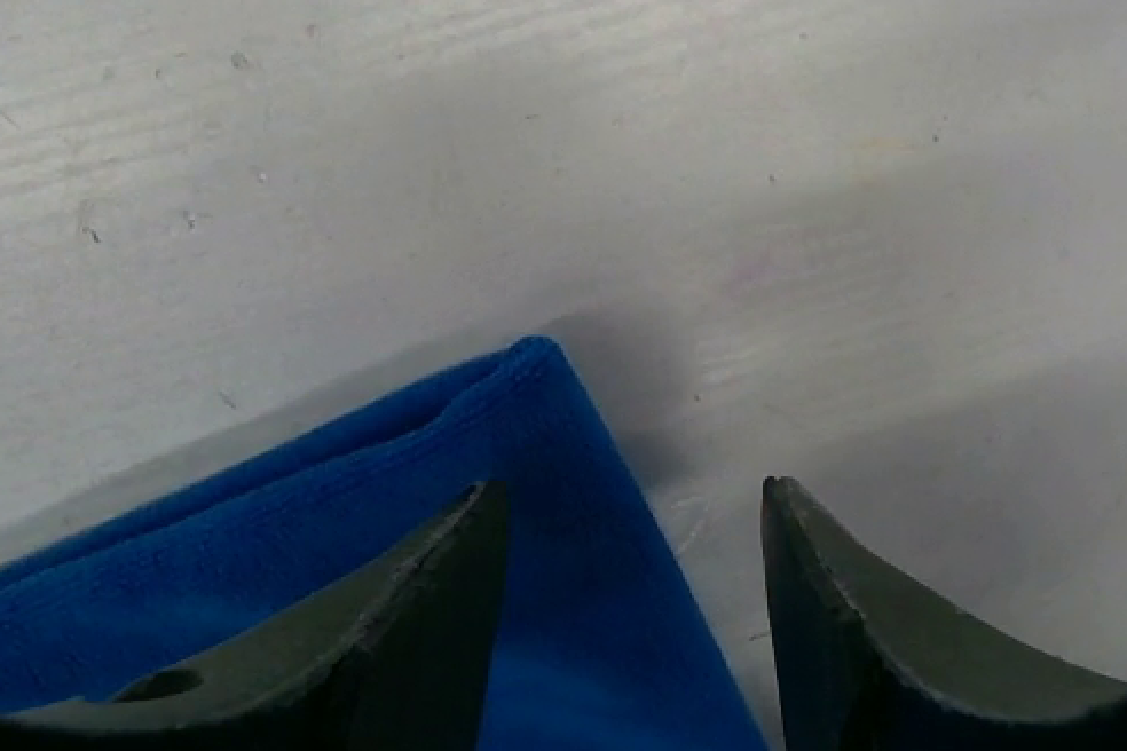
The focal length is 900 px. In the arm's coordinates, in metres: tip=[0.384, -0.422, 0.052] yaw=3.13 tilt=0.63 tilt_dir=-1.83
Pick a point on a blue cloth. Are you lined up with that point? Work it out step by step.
Blue cloth: pixel (621, 747)
Spot straight below the gripper: (614, 427)
Error right in the image ~ 0.001 m
Error up in the image ~ -0.071 m
Image right, in the arm's axes = (cos(yaw), sin(yaw)) = (cos(3.13), sin(3.13)) = (-1.000, 0.012)
Image up, in the arm's axes = (-sin(yaw), cos(yaw)) = (-0.012, -1.000)
Move = error right * image right + error up * image up = 0.001 * (-1.000, 0.012) + (-0.071) * (-0.012, -1.000) = (0.000, 0.071) m
Goal = tip + move = (0.384, -0.422) + (0.000, 0.071) = (0.384, -0.351) m
Distance to move = sqrt(0.000**2 + 0.071**2) = 0.071 m
Lined up (within 0.02 m)? 0.071 >= 0.02, so no
